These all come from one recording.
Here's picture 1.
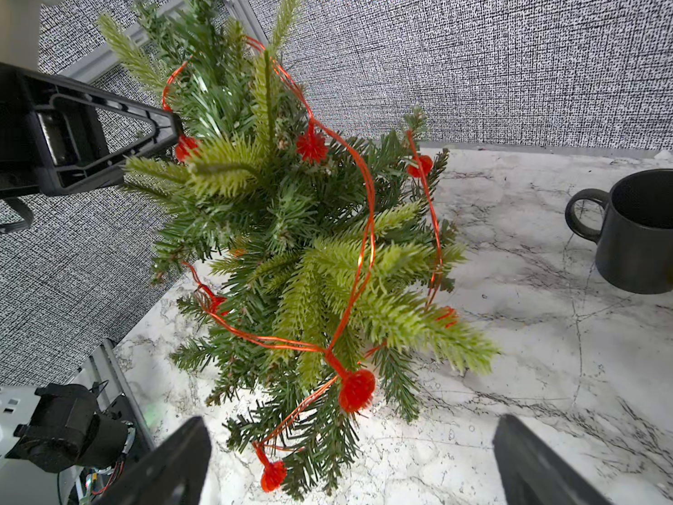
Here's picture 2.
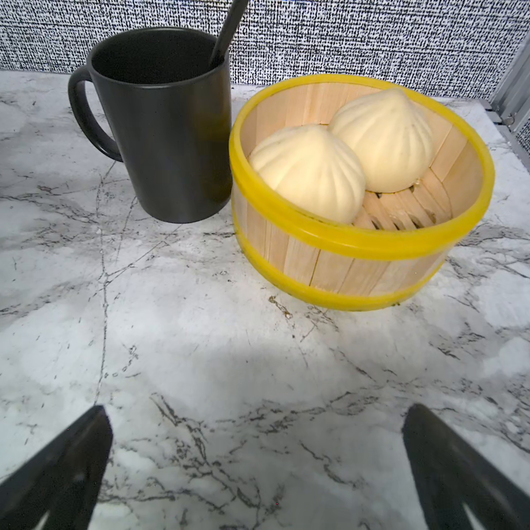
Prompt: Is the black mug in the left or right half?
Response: left

